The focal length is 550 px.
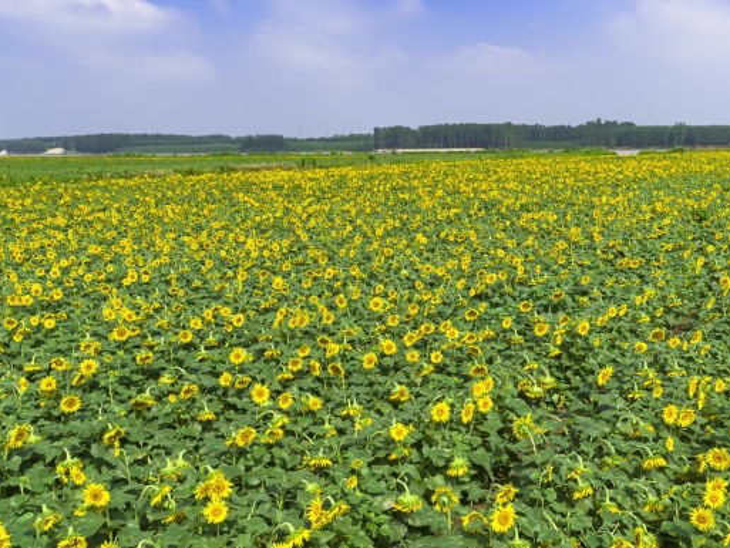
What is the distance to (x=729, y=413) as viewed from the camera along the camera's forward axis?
4.49m

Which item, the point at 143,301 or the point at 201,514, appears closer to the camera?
the point at 201,514

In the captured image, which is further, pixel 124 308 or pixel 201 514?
pixel 124 308

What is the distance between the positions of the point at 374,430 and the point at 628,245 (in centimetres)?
906

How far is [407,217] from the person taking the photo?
16.1 meters

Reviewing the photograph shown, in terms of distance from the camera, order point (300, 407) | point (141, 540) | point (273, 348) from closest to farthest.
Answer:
point (141, 540) < point (300, 407) < point (273, 348)

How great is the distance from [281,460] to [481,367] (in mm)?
2096

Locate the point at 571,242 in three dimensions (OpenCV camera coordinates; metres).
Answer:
(4.40, -0.67, 11.97)

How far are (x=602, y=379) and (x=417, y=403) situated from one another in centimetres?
171

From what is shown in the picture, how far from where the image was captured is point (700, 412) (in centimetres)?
458

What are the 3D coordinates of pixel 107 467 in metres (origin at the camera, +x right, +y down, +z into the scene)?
(-1.82, 1.37, 3.87)

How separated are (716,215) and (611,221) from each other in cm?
264

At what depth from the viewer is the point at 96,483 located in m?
3.36

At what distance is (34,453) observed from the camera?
3.95 m

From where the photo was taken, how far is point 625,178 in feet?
81.2

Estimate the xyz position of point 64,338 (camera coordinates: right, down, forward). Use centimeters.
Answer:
(-345, 73, 626)

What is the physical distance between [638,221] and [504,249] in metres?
4.82

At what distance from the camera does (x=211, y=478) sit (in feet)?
10.4

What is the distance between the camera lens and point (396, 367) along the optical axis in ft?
19.0

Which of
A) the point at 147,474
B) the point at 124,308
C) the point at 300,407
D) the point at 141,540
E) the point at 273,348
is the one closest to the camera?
the point at 141,540

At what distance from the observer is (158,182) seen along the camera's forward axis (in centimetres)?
2626

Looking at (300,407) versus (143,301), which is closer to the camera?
(300,407)

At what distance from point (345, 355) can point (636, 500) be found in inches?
120
